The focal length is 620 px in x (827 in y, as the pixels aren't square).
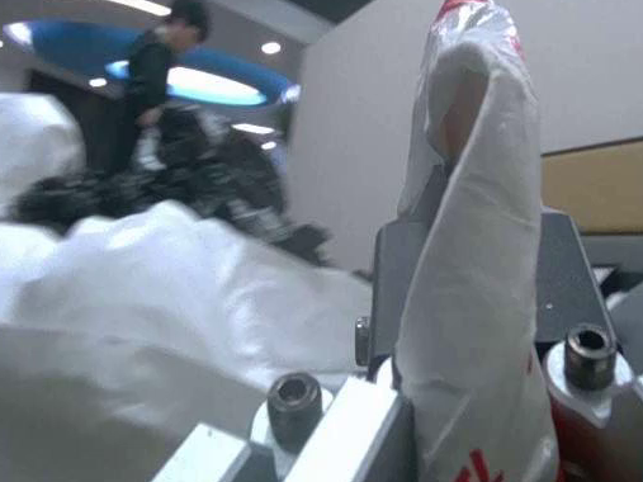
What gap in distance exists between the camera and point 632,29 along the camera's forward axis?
6.429 feet

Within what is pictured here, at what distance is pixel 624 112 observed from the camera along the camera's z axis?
6.348 ft

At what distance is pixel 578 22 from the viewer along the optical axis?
87.18 inches

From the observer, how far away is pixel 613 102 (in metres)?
1.990

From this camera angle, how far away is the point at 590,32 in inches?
84.53
